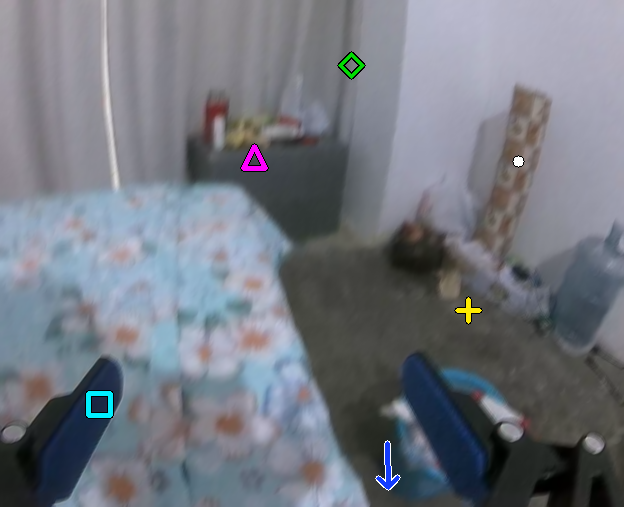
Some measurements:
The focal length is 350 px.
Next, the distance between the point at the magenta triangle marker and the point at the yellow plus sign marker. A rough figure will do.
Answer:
36 inches.
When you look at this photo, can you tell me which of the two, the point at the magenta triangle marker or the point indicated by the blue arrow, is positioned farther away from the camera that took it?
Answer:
The point at the magenta triangle marker.
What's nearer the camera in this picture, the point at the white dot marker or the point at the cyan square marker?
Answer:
The point at the cyan square marker.
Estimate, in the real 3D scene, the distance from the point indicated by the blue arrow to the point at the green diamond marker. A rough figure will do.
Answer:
59 inches.
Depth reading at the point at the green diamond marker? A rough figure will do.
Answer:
53 inches.
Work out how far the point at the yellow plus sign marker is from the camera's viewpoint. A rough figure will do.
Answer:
46 inches.
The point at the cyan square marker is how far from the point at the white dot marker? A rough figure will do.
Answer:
57 inches.
